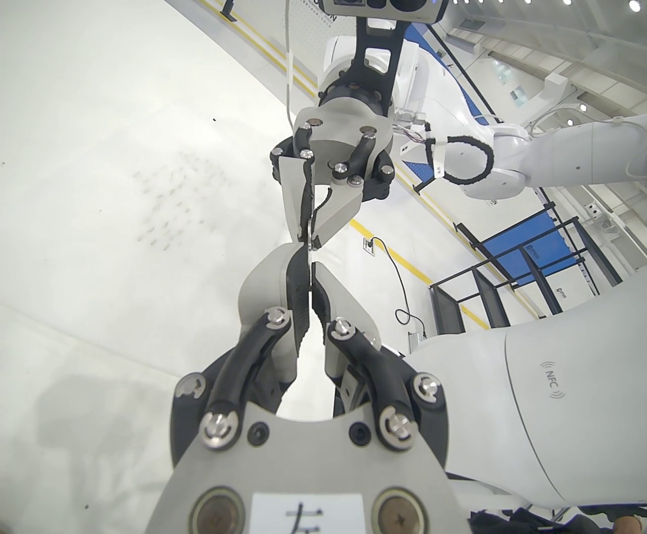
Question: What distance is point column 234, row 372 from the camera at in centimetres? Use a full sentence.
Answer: Point column 234, row 372 lies at roughly 6.9 cm from the camera.

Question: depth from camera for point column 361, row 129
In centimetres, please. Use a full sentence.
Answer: From the viewpoint of this photo, point column 361, row 129 is 16.8 cm away.

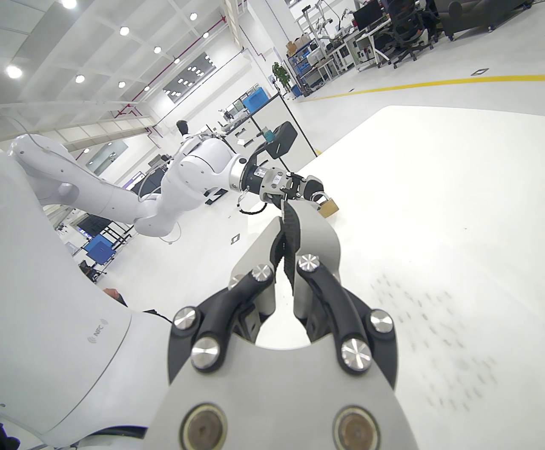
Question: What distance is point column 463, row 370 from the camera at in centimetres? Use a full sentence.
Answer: Point column 463, row 370 lies at roughly 15.9 cm from the camera.

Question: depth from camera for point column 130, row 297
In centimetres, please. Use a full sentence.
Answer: From the viewpoint of this photo, point column 130, row 297 is 327.3 cm away.

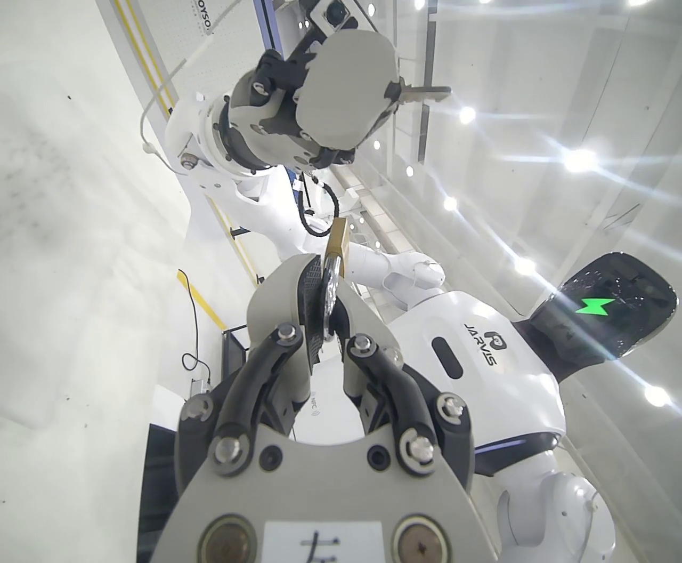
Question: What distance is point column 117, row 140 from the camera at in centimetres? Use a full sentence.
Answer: Point column 117, row 140 lies at roughly 36.1 cm from the camera.

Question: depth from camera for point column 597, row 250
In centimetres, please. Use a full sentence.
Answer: From the viewpoint of this photo, point column 597, row 250 is 422.7 cm away.

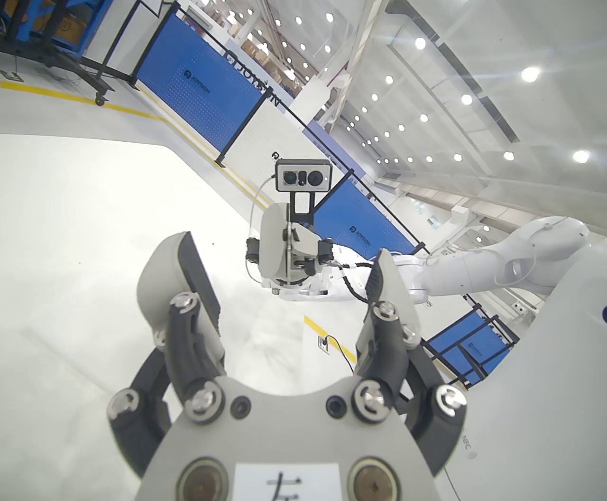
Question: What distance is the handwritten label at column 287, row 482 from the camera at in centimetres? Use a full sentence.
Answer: The handwritten label at column 287, row 482 lies at roughly 4.7 cm from the camera.

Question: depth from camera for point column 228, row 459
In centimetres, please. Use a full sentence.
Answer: From the viewpoint of this photo, point column 228, row 459 is 4.9 cm away.

